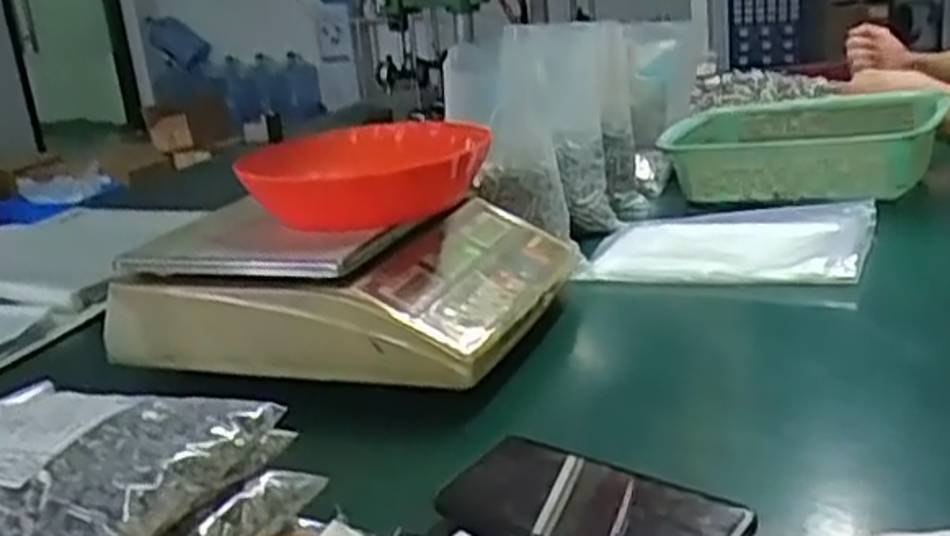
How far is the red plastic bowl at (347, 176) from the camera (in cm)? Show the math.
Edge pixels: (236, 178), (490, 146)
Physical size ≈ 22.0 cm
Apparent size = √((490 − 236)² + (178 − 146)²) = 256 px
Focal length ≈ 980 px
Depth = focal length × physical size / apparent size = 980 × 22.0 / 256 = 84.2 cm
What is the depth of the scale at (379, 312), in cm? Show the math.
Edge pixels: (106, 360), (575, 253)
Physical size ≈ 40.7 cm
Apparent size = √((575 − 106)² + (360 − 253)²) = 481 px
Depth = focal length × physical size / apparent size = 980 × 40.7 / 481 = 82.9 cm
